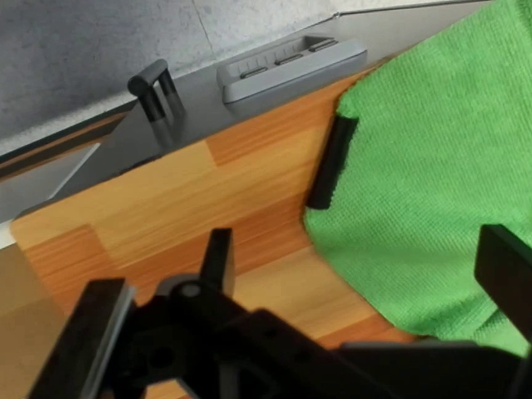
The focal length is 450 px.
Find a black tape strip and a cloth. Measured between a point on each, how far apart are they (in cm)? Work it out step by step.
Black tape strip: at (343, 129), depth ≈ 23.0 cm
Cloth: at (523, 105), depth ≈ 22.0 cm
Difference in the image plane ≈ 8.7 cm
Depth difference = 23.0 − 22.0 = 1.0 cm
Total distance = √(difference in the image plane² + depth difference²) = √(8.7² + 1.0²) = 8.8 cm
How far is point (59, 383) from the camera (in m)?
0.083
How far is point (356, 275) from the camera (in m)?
0.268
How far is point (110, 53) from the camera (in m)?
0.749
